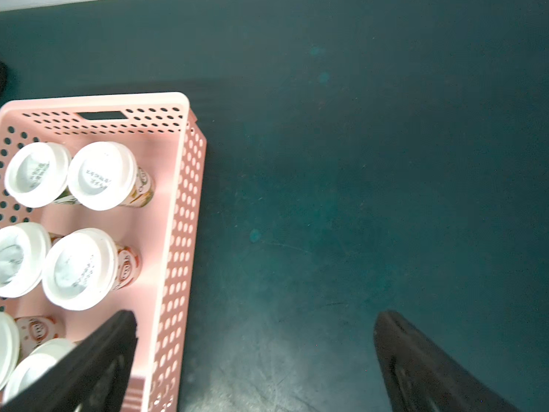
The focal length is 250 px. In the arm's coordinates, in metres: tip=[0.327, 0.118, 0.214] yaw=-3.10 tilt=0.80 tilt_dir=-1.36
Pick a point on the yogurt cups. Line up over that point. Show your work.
Yogurt cups: pixel (102, 175)
Where the gripper would land: (279, 292)
Error right in the image: about -0.187 m
Error up in the image: about 0.114 m
Image right, in the arm's axes = (cos(yaw), sin(yaw)) = (cos(-3.10), sin(-3.10)) = (-0.999, -0.042)
Image up, in the arm's axes = (-sin(yaw), cos(yaw)) = (0.042, -0.999)
Move = error right * image right + error up * image up = -0.187 * (-0.999, -0.042) + 0.114 * (0.042, -0.999) = (0.192, -0.106) m
Target = tip + move = (0.327, 0.118) + (0.192, -0.106) = (0.519, 0.012) m
Distance to move = sqrt(0.192^2 + (-0.106)^2) = 0.219 m
Lined up before the move (within 0.02 m)? 0.219 >= 0.02, so no
